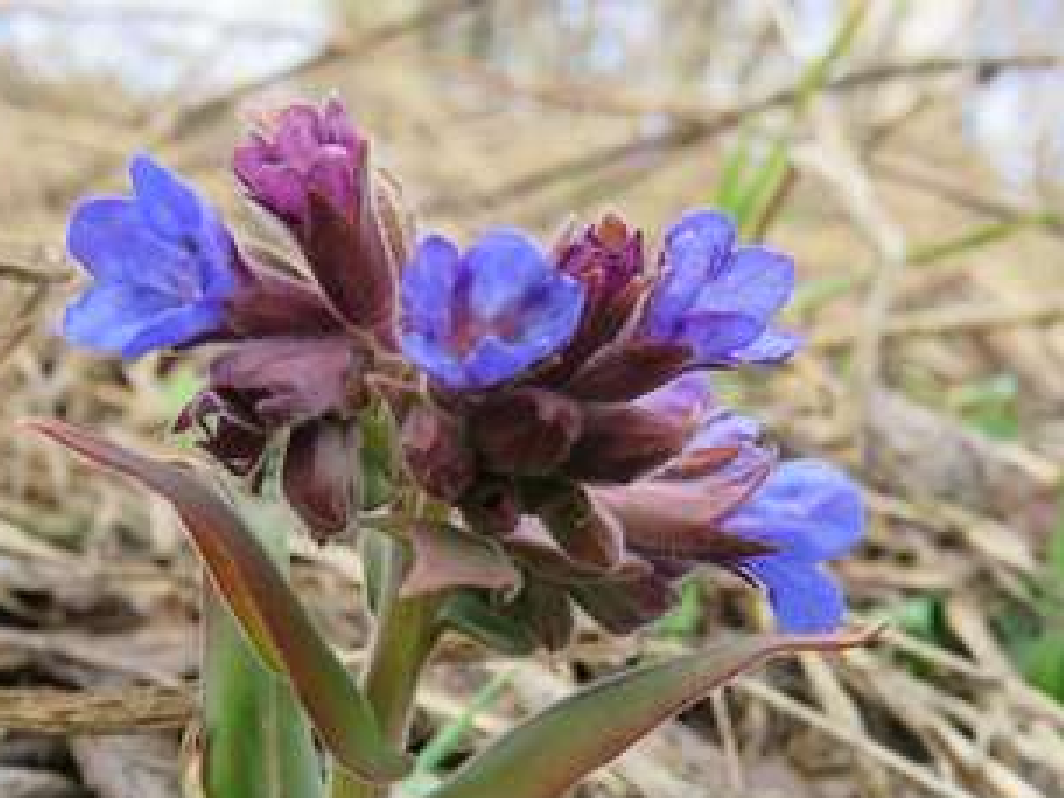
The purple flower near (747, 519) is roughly 1.3cm across.
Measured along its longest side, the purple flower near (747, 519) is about 2.6cm.
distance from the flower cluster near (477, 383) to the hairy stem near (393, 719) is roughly 4.9cm
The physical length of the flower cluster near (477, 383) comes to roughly 8.3cm.
